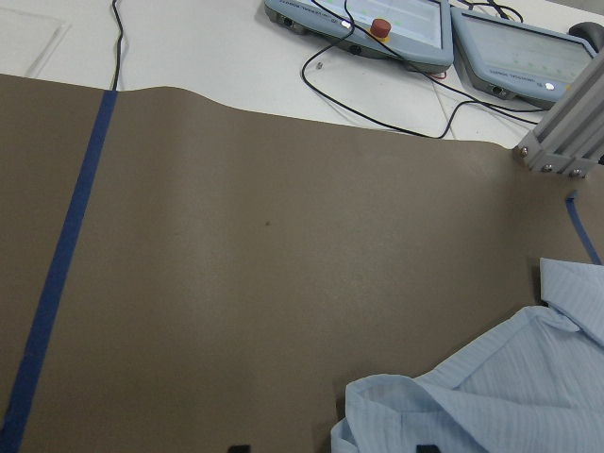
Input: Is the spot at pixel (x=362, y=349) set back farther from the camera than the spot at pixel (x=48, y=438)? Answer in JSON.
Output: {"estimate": true}
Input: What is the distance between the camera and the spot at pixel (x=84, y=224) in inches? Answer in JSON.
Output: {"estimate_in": 10.5}
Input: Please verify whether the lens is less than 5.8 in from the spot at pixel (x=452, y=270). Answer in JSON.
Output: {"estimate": false}
